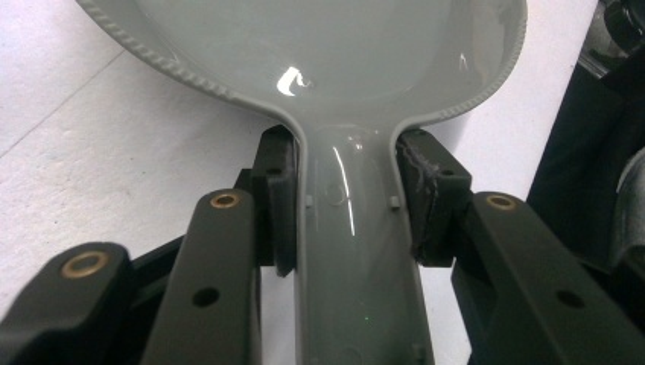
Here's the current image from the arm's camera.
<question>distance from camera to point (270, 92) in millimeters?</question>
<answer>134 mm</answer>
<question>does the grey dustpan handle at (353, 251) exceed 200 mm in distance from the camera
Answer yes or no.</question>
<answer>No</answer>
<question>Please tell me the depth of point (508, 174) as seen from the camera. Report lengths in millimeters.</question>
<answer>174 mm</answer>
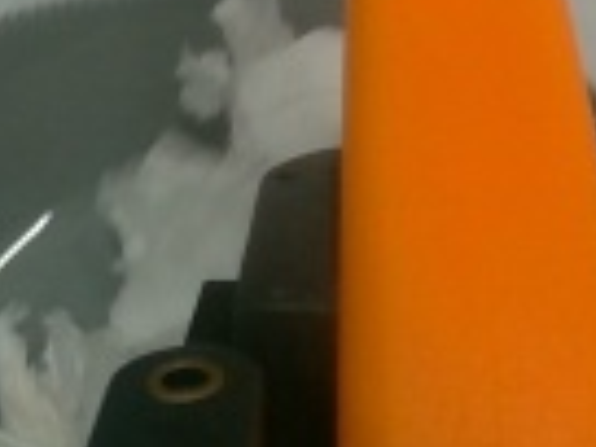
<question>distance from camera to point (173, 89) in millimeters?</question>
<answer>200 mm</answer>
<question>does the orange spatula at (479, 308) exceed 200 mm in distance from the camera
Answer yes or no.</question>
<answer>No</answer>
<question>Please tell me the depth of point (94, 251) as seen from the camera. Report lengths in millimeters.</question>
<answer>195 mm</answer>
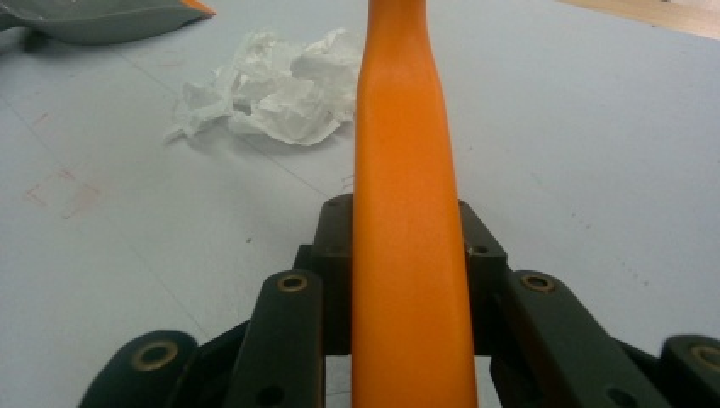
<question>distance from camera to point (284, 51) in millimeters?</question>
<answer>254 mm</answer>
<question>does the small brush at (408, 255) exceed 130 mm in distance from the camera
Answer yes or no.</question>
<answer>No</answer>
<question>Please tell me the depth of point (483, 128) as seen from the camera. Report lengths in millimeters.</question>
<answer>242 mm</answer>
